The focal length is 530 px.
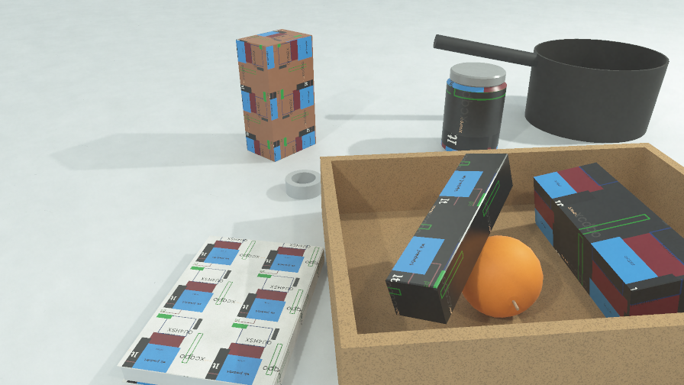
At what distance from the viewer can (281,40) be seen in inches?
28.25

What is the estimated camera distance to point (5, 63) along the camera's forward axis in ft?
4.110

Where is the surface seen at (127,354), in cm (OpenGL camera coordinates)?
(-17.2, -13.0, -42.4)

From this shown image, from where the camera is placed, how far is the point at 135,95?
1.038 metres

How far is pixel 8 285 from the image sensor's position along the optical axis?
0.532 meters

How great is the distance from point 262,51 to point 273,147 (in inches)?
5.36

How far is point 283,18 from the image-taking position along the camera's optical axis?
1.684 meters

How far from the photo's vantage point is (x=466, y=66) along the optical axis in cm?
76.1

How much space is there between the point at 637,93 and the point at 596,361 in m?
0.550

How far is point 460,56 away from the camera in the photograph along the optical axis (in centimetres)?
127.0

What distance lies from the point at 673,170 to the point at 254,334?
1.586ft

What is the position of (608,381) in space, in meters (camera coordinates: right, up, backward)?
(0.198, -0.141, -0.393)

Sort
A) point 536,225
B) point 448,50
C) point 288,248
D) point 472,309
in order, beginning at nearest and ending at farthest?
point 472,309
point 288,248
point 536,225
point 448,50

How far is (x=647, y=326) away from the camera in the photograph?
1.212 feet

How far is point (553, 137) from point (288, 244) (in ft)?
1.669

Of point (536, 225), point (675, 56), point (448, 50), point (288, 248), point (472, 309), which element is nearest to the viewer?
point (472, 309)

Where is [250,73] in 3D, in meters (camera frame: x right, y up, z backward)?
(-0.128, 0.165, -0.735)

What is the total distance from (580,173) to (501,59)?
33.9cm

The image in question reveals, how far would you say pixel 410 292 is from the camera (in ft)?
1.301

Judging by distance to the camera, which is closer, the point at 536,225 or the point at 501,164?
the point at 501,164

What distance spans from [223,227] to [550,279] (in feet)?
1.193

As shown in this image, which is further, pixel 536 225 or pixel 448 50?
pixel 448 50
